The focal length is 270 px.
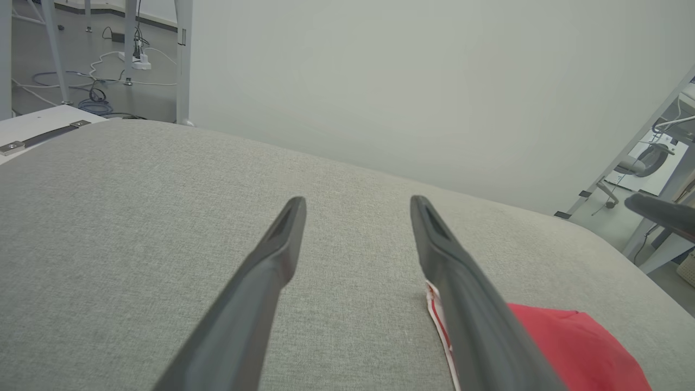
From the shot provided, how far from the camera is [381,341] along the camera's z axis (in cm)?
22.1

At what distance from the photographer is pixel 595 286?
0.390 meters

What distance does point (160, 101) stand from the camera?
1.280m

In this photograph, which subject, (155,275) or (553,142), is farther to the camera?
(553,142)

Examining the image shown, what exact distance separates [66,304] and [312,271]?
0.182m

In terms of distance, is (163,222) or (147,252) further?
(163,222)

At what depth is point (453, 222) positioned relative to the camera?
0.408 m

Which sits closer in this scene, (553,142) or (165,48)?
(553,142)

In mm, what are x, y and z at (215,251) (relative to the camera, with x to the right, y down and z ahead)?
(-122, 60, 242)

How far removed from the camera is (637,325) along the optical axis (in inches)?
13.57

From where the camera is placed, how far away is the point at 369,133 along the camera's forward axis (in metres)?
0.703

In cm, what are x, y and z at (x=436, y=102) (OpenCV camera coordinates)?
(22.2, -21.0, 66.0)

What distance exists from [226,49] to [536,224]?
764mm

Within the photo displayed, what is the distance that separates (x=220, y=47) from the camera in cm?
58.6

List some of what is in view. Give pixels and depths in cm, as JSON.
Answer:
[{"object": "garment", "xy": [575, 348], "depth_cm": 22.3}]

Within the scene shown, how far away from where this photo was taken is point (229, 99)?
64.9 centimetres

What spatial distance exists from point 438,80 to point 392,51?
0.133 metres

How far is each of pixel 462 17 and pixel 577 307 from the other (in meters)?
0.572
